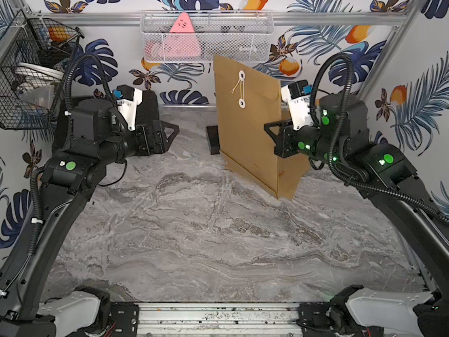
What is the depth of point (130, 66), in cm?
111.5
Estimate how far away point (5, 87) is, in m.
0.808
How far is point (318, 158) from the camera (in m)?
0.551
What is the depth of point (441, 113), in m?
0.827
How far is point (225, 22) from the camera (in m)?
0.939
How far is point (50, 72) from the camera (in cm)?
83.7
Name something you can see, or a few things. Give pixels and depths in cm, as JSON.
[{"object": "aluminium base rail", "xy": [161, 323], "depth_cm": 77.3}, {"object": "pink triangle item", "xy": [182, 41], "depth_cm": 92.7}, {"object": "black wire basket", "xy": [15, 85], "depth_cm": 85.8}]
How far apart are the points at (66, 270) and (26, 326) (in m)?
0.504
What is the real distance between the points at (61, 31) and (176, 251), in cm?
77.2
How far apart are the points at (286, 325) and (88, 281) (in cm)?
53.5
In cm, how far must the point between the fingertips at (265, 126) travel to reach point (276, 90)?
10.6
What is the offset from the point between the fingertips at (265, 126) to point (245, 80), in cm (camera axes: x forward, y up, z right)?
0.3, 10.6, -4.6
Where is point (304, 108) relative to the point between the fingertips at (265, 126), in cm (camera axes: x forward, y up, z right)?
-10.5, 3.0, 5.0
